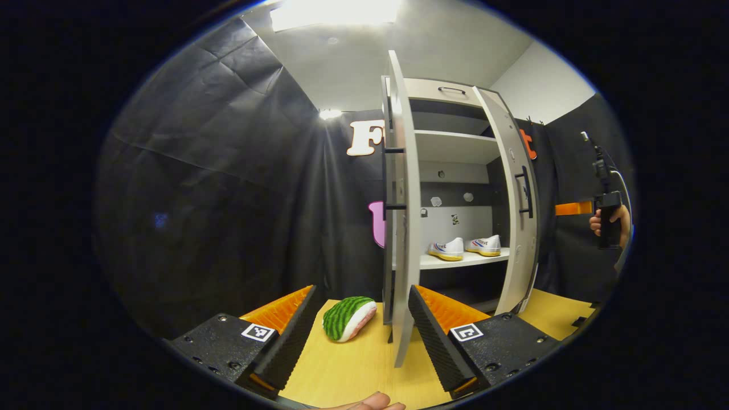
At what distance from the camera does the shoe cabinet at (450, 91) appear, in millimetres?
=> 492 millimetres
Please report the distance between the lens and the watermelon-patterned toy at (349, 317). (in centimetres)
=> 47.6 centimetres
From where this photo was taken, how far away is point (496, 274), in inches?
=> 23.0 inches
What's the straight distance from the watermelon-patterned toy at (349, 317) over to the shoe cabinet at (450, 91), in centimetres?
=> 96.7 centimetres
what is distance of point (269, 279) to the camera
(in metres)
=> 0.587 metres
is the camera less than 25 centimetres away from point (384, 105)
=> no
